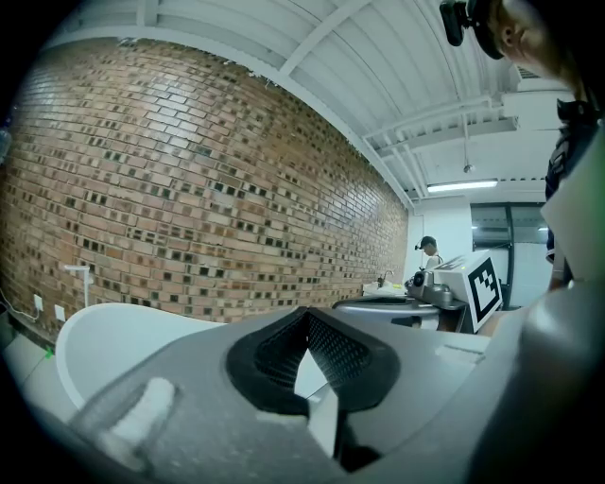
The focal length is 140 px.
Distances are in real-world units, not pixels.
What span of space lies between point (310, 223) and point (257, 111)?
3.115 ft

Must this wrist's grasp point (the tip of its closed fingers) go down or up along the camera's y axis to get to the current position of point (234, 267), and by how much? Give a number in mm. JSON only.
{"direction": "down", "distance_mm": 119}

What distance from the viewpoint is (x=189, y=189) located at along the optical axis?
2.026 feet

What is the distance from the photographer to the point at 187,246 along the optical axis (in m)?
0.628

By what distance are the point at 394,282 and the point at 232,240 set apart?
2829mm

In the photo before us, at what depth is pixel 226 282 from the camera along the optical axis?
755 mm

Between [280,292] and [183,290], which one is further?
[280,292]

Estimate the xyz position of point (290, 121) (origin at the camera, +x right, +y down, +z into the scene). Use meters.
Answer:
(-0.112, -0.960, 0.970)

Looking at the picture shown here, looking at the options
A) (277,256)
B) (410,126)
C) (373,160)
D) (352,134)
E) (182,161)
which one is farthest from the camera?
(373,160)

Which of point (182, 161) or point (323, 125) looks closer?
point (182, 161)

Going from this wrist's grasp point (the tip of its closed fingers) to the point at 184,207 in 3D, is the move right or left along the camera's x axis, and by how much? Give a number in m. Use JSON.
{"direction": "left", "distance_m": 0.633}

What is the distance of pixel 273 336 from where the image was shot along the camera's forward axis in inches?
2.69

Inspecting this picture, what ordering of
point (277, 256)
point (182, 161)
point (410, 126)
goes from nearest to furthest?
point (182, 161)
point (277, 256)
point (410, 126)

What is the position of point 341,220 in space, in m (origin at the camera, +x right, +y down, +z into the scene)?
(0.362, -0.176, 1.354)

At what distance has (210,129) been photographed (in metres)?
0.640

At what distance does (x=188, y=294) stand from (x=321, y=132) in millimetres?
1642

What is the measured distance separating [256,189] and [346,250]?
1022 mm

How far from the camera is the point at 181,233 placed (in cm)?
60.8

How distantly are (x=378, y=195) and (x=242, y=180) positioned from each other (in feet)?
5.941

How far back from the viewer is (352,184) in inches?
57.39

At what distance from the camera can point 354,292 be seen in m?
1.541

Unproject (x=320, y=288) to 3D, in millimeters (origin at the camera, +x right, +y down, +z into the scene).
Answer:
(146, 441, 1214)

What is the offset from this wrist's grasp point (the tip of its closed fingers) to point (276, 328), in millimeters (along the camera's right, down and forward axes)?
(-25, 0, -34)

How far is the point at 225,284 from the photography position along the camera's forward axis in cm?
75.2

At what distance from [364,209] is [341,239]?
0.568 meters

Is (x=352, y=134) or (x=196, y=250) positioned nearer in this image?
(x=196, y=250)

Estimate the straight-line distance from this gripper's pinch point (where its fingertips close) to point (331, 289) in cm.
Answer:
128.8
